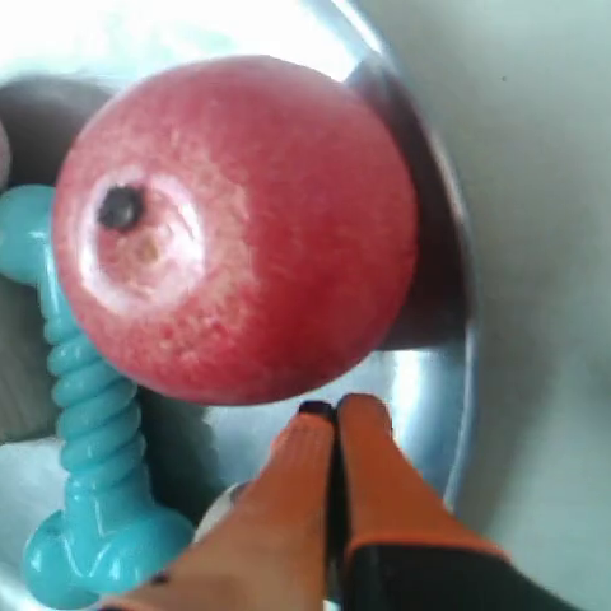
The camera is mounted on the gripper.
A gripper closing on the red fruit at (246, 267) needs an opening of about 7.2 cm.
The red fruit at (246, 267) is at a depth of 10.8 cm.
